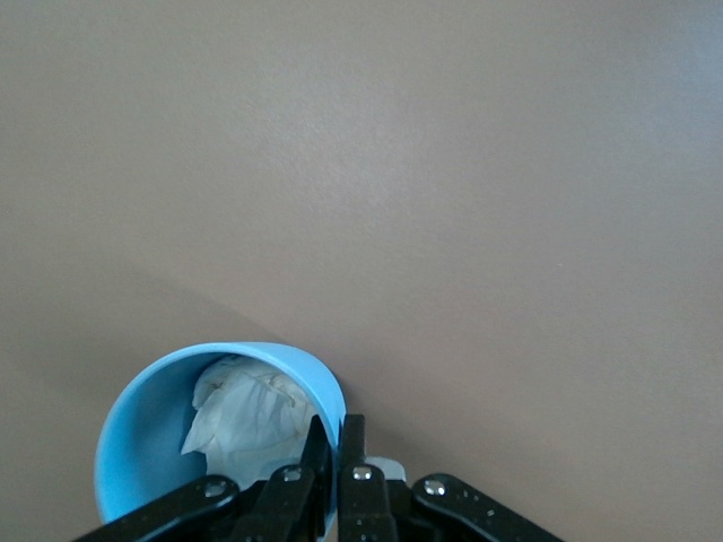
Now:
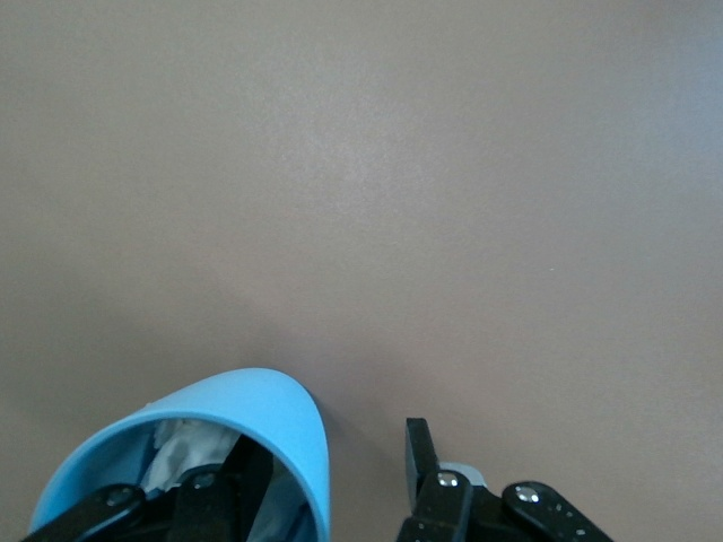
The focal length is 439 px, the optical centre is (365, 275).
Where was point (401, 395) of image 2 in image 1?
[437, 389]
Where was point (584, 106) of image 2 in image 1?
[576, 116]
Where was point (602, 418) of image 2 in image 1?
[618, 393]
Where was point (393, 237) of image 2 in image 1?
[417, 249]
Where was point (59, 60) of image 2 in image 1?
[105, 120]
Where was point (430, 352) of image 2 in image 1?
[459, 349]
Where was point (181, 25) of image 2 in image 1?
[209, 78]
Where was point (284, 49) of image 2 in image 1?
[303, 90]
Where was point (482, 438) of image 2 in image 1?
[512, 421]
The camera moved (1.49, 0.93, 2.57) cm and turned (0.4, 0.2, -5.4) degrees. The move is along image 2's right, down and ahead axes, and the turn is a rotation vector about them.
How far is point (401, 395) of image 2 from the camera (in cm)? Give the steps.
Match in image 1: (437, 389)
Lens distortion: small
With the camera's turn undone = (437, 389) rotated by (-0.4, -0.2, 5.4) degrees = (424, 398)
Parallax in x = 424 - 401 = 23 px
Pixels from centre = 424 - 365 = 59 px
Depth = (focal length * move right - pixels from centre * move ahead) / parallax = (439 * 1.49 - 59 * 2.57) / 23 = (654.11 - 151.63) / 23 = 502.48 / 23 = 21.8 cm
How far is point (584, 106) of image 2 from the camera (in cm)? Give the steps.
Match in image 1: (576, 116)
Lens distortion: small
With the camera's turn undone = (576, 116) rotated by (-0.4, -0.2, 5.4) degrees = (587, 140)
Parallax in y = 140 - 106 = 34 px
Pixels from centre = 140 - 275 = -135 px
Depth = (focal length * move down - pixels from centre * move ahead) / parallax = (439 * 0.93 - (-135) * 2.57) / 34 = (408.27 - (-346.95)) / 34 = 755.22 / 34 = 22.2 cm
